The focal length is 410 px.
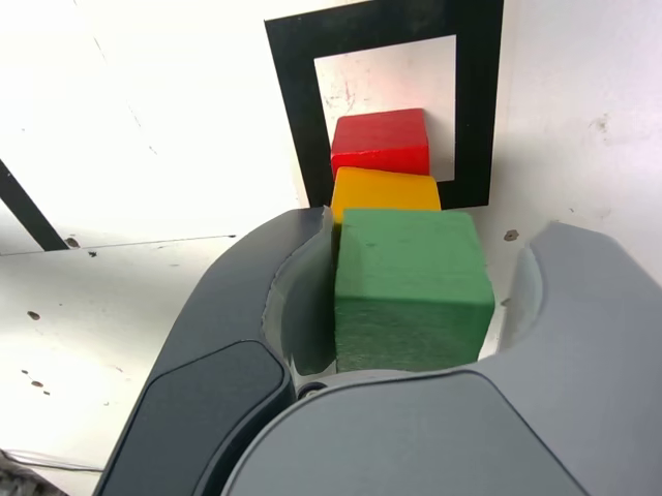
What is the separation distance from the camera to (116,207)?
0.242 metres

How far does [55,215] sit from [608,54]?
305mm

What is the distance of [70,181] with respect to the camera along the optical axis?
0.233 meters

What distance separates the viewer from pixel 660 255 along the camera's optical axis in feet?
0.743

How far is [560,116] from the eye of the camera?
18.3cm

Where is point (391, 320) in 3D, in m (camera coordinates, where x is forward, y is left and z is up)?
(0.104, -0.016, -0.019)

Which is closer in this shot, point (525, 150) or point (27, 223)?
point (525, 150)

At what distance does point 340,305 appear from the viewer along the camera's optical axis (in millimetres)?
103

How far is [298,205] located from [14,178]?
0.552 feet

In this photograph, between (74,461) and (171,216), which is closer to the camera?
(171,216)

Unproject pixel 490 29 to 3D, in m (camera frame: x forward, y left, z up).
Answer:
(0.164, -0.067, 0.090)

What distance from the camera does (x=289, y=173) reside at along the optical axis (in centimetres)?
21.6

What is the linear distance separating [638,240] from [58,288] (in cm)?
38.0

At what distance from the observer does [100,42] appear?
0.597ft

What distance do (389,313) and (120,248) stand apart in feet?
0.726

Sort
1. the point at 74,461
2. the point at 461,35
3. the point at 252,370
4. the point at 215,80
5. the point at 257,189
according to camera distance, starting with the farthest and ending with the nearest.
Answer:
1. the point at 74,461
2. the point at 257,189
3. the point at 215,80
4. the point at 461,35
5. the point at 252,370

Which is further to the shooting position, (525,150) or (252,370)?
(525,150)

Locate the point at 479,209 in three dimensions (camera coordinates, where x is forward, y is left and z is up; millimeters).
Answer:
(219, -82, 21)

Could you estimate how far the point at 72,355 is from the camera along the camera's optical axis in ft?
1.160

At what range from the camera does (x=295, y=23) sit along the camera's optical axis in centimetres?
16.9

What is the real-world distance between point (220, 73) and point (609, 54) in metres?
0.167

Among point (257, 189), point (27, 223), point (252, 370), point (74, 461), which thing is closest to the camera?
point (252, 370)

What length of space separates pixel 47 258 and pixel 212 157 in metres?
0.157
